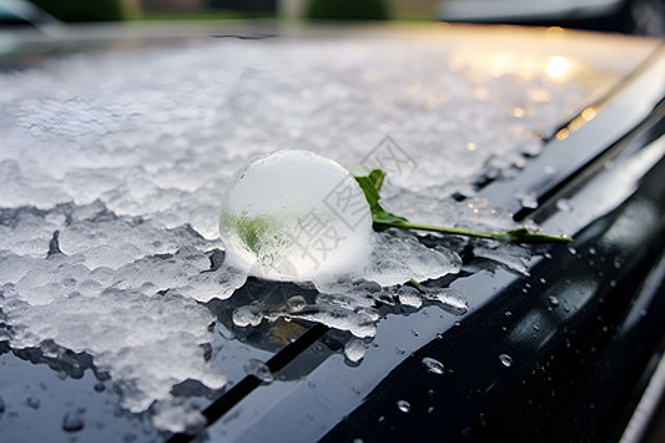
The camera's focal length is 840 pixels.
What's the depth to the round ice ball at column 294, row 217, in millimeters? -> Roughly 297 millimeters
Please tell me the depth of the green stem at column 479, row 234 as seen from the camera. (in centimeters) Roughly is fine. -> Roughly 34 centimeters
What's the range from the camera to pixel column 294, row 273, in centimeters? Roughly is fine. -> Roughly 30 centimeters
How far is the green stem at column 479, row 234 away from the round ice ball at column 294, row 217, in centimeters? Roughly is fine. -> Roughly 8 centimeters
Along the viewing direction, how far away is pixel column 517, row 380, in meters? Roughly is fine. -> Roughly 0.29 meters
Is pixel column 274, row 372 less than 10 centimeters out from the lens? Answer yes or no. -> No
